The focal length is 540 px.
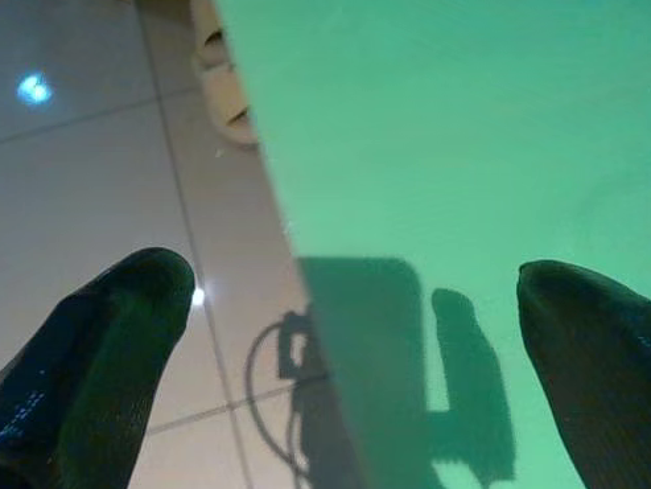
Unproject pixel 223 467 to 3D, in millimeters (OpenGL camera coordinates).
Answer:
(-131, -287, -687)

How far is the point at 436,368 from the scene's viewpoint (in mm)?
171

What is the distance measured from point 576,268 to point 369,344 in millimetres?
91

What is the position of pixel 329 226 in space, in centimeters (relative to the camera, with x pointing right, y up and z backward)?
(0.1, 0.6, -19.1)

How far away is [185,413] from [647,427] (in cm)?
71.4

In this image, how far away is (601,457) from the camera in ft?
0.26

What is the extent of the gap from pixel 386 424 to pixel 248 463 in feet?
1.92

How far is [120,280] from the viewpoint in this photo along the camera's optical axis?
0.270ft

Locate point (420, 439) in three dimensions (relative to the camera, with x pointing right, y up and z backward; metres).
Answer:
(0.028, -0.058, -0.162)

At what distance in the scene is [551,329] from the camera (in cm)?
8.9

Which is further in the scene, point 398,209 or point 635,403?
point 398,209

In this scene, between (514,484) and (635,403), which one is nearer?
(635,403)

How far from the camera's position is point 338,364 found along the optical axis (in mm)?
170

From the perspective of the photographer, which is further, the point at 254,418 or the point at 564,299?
the point at 254,418

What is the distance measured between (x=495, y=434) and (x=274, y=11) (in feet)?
0.63

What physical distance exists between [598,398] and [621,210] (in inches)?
5.71

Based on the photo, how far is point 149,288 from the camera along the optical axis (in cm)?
8.6

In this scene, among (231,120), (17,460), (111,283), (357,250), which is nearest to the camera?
(17,460)

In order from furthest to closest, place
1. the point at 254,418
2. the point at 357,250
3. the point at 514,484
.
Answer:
1. the point at 254,418
2. the point at 357,250
3. the point at 514,484

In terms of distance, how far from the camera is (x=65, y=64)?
0.92m

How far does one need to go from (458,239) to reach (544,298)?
10.2cm

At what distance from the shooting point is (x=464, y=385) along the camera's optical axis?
169 mm

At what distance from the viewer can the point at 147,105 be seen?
88.7 centimetres
